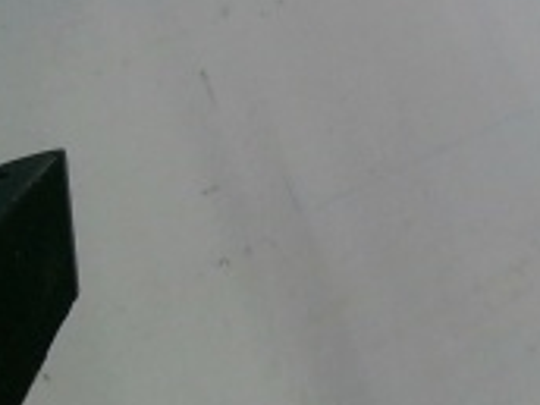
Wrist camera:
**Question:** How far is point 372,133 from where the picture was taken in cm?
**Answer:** 26.5 cm

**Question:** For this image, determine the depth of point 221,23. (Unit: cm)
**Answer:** 26.5 cm

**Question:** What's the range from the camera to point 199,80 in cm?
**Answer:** 26.2 cm

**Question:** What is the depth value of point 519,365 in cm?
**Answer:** 26.1 cm

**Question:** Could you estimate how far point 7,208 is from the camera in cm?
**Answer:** 8.0 cm

